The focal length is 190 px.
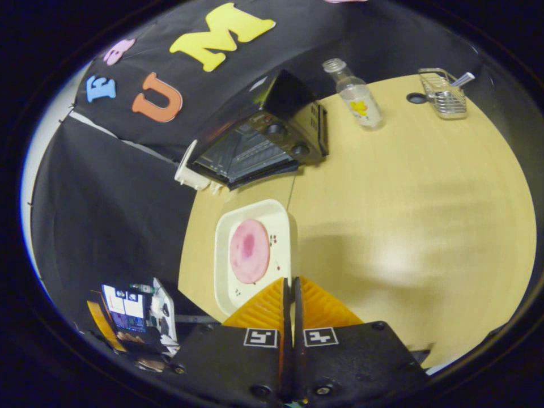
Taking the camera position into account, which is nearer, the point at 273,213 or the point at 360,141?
the point at 273,213

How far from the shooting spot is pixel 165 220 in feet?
3.380

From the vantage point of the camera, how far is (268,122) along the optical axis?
26.2cm

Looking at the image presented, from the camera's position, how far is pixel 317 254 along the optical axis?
301 mm

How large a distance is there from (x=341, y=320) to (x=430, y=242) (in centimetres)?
21.2

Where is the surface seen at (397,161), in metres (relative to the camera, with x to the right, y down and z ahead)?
(0.217, -0.086, 0.255)

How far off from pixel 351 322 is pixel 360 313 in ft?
0.663

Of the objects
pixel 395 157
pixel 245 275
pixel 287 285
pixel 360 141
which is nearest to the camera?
pixel 287 285

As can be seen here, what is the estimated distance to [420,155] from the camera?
8.76 inches

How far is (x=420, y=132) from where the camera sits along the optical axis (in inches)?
9.07

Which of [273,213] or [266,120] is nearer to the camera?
[273,213]

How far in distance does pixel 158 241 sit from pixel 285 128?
3.721 ft

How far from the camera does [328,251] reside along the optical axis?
29.0 centimetres

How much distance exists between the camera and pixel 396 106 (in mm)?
280

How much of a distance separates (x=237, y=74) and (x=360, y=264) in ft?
2.348

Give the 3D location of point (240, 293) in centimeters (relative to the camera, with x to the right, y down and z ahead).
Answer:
(-4.0, 12.0, 19.1)

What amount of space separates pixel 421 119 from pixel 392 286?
0.355 m

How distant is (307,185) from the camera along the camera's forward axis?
38.7cm

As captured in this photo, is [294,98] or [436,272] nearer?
[436,272]

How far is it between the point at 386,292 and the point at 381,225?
4.64 inches

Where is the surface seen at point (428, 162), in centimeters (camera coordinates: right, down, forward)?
(25.3, -8.0, 20.8)

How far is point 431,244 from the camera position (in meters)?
0.172

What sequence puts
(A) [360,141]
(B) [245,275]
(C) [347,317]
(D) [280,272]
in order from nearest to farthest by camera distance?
(C) [347,317] → (D) [280,272] → (B) [245,275] → (A) [360,141]
